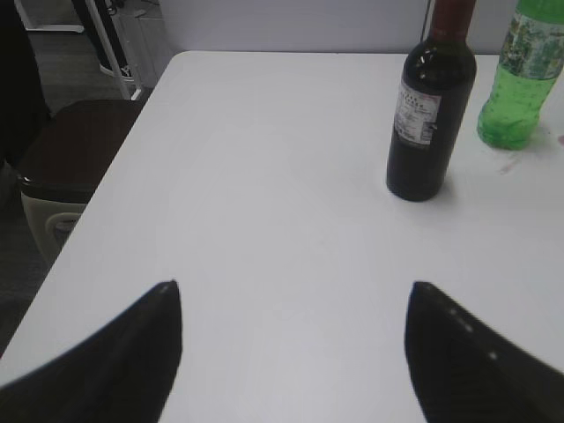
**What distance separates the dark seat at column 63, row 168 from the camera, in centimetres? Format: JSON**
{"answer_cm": 75.0}

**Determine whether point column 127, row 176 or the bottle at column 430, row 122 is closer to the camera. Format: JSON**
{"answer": "bottle at column 430, row 122"}

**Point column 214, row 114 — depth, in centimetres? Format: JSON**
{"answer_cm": 58.0}

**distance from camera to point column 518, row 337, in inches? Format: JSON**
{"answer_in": 13.7}

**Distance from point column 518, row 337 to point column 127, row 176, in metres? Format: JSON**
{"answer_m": 0.421}

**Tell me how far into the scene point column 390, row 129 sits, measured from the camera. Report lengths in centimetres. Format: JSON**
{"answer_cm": 54.1}

